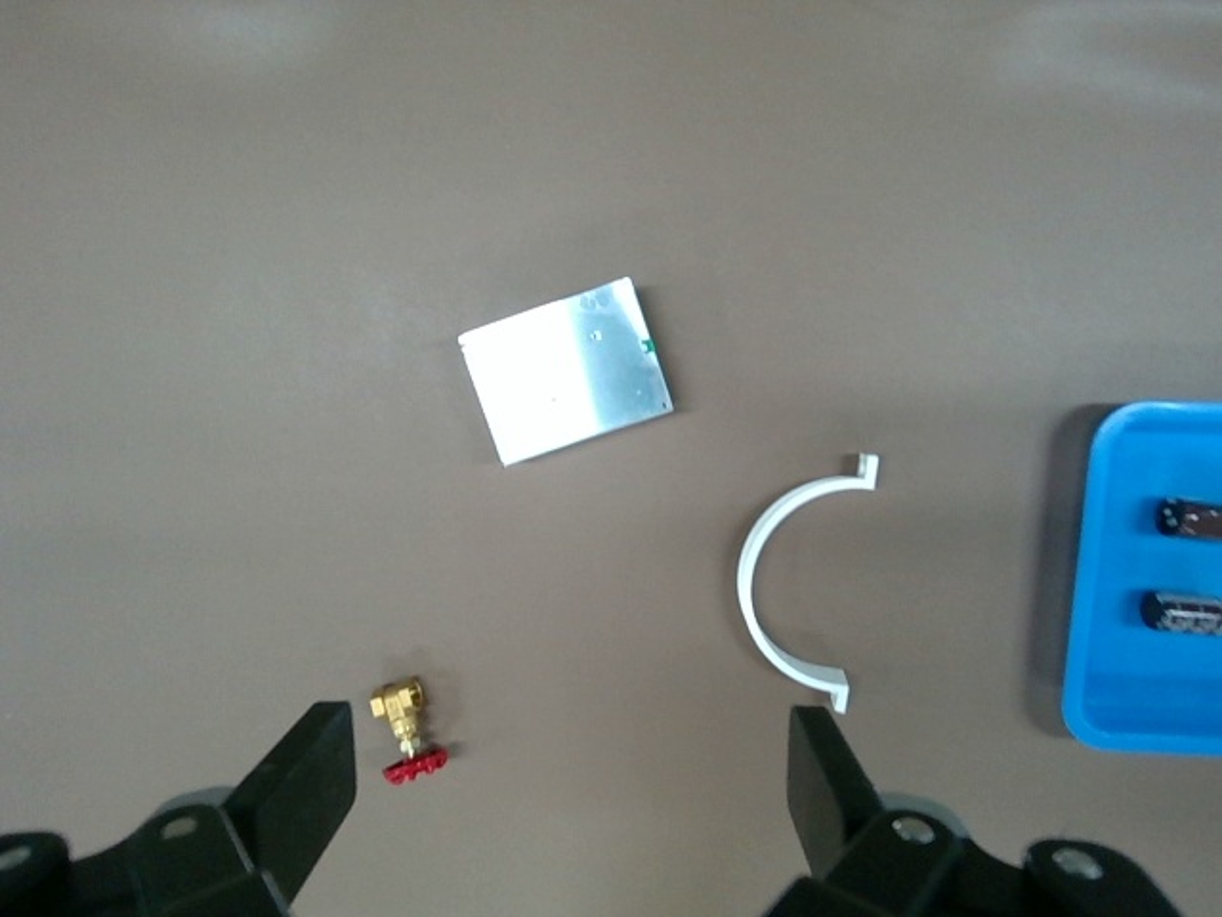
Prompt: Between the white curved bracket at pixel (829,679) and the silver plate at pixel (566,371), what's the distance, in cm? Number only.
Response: 30.9

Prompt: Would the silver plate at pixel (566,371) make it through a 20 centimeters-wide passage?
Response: Yes.

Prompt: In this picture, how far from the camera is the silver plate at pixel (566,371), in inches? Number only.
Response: 20.8

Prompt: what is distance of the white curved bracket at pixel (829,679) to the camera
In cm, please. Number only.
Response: 56.9

